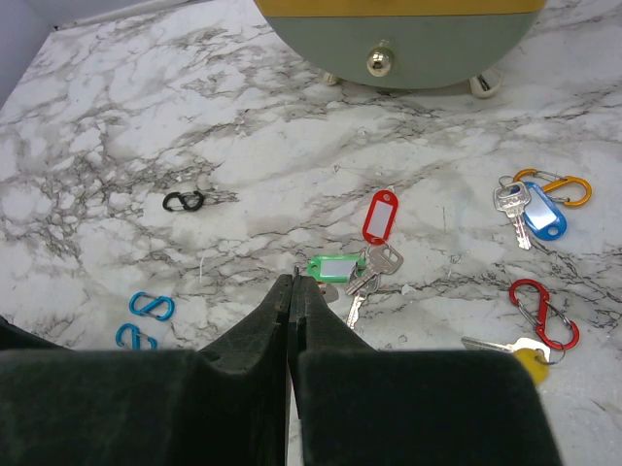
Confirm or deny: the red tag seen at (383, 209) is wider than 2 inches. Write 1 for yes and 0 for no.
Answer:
0
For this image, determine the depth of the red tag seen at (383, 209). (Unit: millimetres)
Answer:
around 318 millimetres
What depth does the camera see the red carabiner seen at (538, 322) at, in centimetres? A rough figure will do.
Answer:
around 24 centimetres
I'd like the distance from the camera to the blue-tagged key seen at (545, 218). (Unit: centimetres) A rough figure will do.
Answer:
around 27 centimetres
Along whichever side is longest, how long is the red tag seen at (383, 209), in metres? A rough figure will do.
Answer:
around 0.05 metres
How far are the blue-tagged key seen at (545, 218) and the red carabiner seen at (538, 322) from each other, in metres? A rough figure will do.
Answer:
around 0.08 metres
